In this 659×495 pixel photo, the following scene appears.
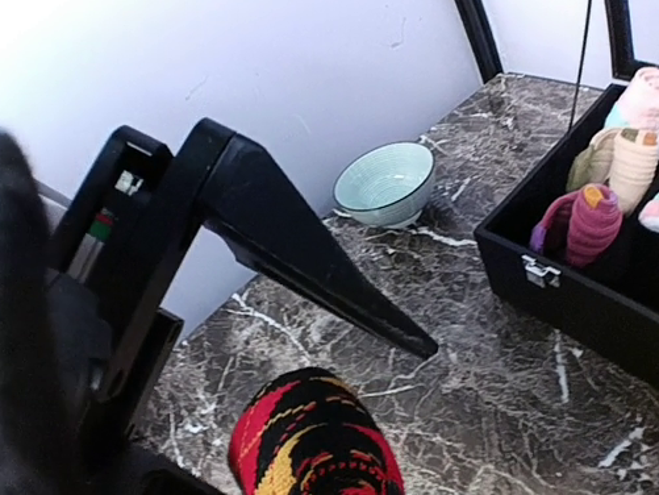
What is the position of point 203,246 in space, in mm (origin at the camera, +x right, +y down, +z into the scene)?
(-156, -2, 542)

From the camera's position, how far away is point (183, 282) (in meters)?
0.543

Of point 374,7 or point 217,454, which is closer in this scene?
point 217,454

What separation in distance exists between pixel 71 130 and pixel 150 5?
15.9 centimetres

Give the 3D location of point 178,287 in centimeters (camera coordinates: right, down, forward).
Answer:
(-18.9, 4.9, 54.0)

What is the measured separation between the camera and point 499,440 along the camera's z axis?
0.914 ft

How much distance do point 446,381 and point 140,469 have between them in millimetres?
262

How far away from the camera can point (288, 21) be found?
506 millimetres

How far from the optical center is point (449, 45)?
628 millimetres

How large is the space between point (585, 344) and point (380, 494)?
284 millimetres

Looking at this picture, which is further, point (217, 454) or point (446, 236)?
point (446, 236)

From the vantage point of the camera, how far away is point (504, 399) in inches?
11.75

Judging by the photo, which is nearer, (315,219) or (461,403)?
(315,219)

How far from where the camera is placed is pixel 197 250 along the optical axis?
54.0cm

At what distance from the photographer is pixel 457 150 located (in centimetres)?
53.7

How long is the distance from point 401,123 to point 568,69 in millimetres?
264

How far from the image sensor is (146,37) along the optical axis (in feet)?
1.412

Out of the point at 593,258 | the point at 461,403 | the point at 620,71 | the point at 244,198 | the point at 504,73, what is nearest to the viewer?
the point at 244,198

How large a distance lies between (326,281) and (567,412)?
25.3cm

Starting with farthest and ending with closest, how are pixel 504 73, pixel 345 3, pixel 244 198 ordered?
pixel 504 73
pixel 345 3
pixel 244 198

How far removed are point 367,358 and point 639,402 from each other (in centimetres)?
22.7

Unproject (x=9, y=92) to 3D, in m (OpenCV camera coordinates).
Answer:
(-0.333, -0.166, 0.372)

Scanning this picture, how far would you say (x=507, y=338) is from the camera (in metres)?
0.332
